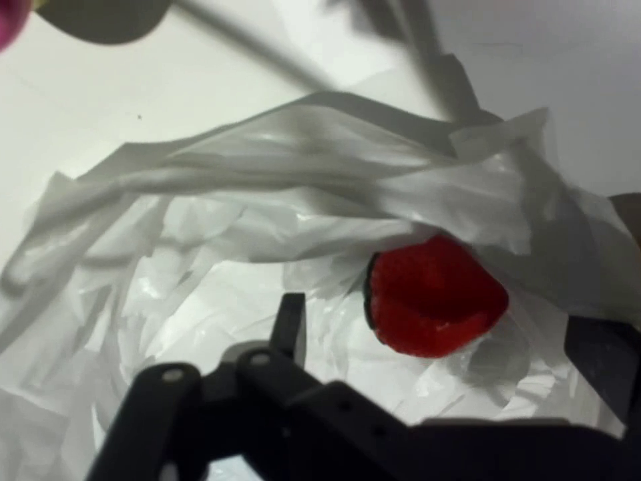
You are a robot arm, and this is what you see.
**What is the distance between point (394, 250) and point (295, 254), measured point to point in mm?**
37 millimetres

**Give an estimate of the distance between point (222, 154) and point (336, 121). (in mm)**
40 millimetres

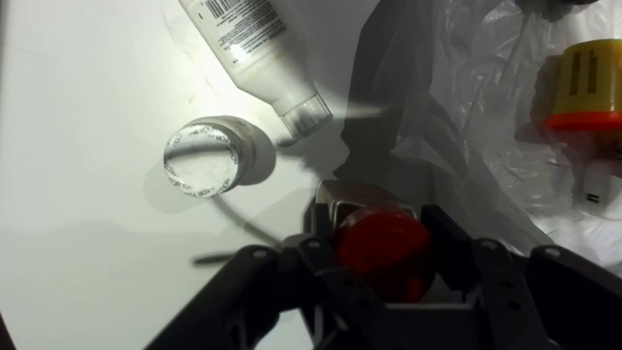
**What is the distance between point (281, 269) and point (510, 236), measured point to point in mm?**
237 millimetres

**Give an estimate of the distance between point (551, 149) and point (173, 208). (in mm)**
300 millimetres

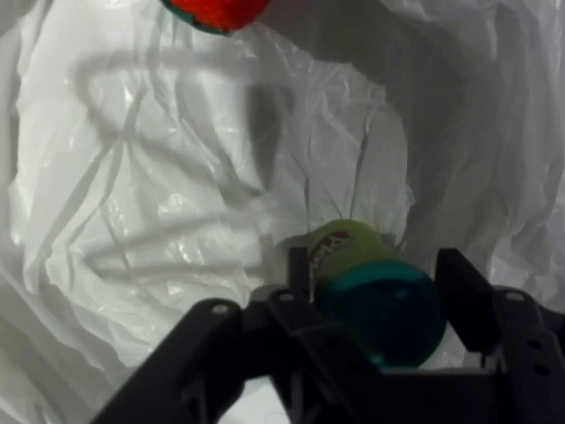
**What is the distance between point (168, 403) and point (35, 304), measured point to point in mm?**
132 millimetres

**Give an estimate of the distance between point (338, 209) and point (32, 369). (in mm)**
140 millimetres

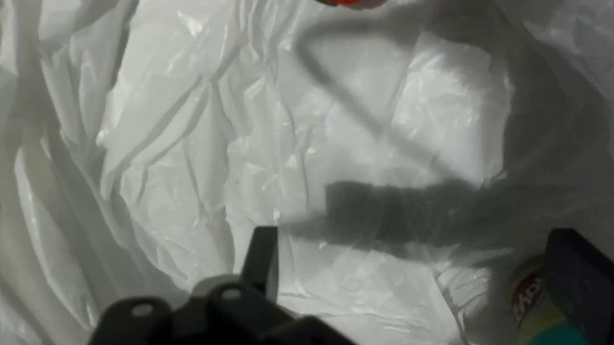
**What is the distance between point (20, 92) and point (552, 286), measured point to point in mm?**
198 millimetres

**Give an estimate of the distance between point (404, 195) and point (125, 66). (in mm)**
129 millimetres

